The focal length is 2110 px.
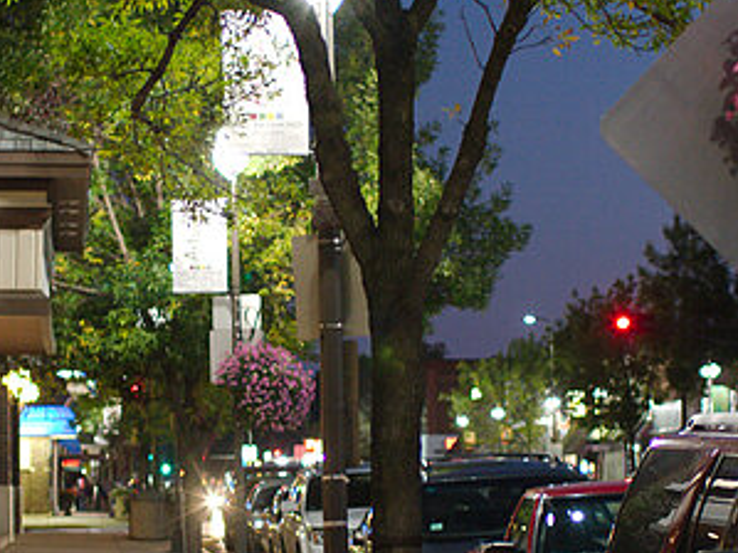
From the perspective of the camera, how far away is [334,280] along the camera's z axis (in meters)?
17.5

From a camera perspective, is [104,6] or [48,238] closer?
[104,6]

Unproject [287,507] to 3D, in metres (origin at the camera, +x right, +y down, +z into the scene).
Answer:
(-1.33, 3.77, 34.42)

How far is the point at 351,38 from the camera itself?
47093 millimetres

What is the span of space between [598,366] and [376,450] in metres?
64.6

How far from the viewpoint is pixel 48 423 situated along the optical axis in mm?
64225

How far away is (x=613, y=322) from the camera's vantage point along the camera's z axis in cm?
3505

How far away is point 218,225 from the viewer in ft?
90.2

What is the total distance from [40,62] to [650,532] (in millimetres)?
7523

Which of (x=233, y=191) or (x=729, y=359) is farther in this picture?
(x=729, y=359)

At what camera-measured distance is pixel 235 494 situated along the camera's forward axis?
28800mm

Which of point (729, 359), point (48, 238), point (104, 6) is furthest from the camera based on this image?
point (729, 359)

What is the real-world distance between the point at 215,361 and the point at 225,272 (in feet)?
8.17

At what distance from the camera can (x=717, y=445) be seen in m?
10.4

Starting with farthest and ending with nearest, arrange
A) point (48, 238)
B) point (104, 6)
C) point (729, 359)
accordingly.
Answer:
1. point (729, 359)
2. point (48, 238)
3. point (104, 6)

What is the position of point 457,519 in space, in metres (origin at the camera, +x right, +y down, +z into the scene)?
(0.84, 2.30, 20.07)

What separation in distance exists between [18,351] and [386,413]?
1513 cm

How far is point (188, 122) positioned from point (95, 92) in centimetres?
110

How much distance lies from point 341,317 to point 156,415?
1019 inches

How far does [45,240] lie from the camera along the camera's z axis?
22.0 meters

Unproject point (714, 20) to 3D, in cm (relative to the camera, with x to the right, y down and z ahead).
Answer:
(108, -80, 679)

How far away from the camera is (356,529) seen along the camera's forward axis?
25116 millimetres
